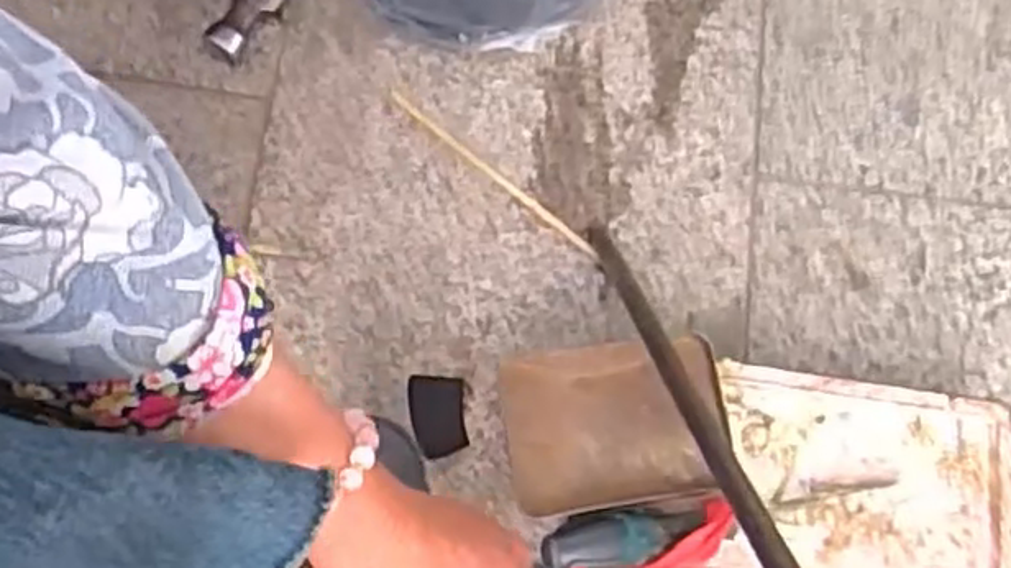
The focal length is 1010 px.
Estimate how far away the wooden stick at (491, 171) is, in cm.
61.7
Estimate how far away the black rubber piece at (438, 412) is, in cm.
56.8
